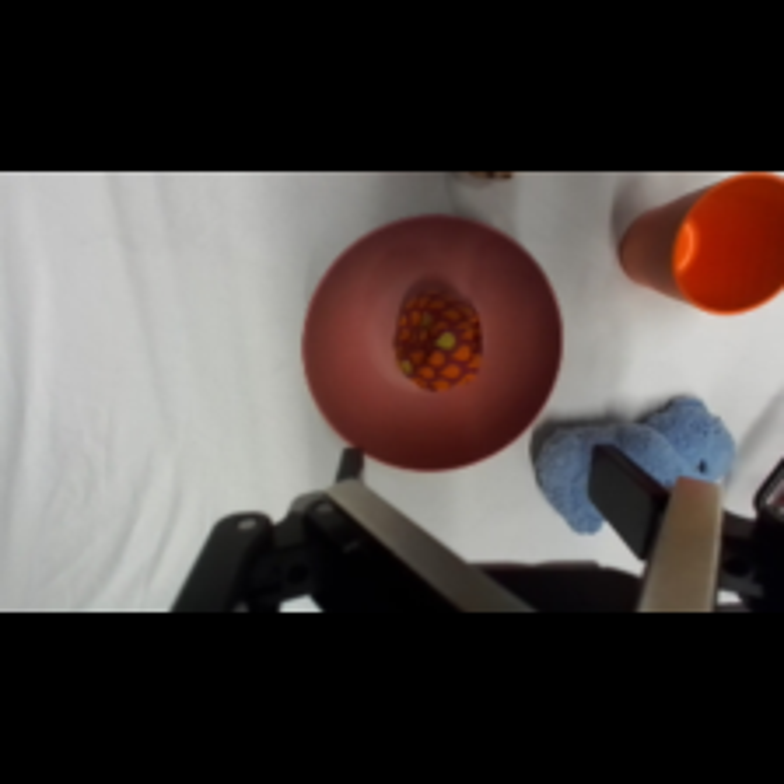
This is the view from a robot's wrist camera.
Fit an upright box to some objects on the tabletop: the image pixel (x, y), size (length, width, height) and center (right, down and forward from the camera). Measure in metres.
red bowl: [351, 376], [0.167, 0.166, 0.055], [0.028, -0.033, 0.309] m

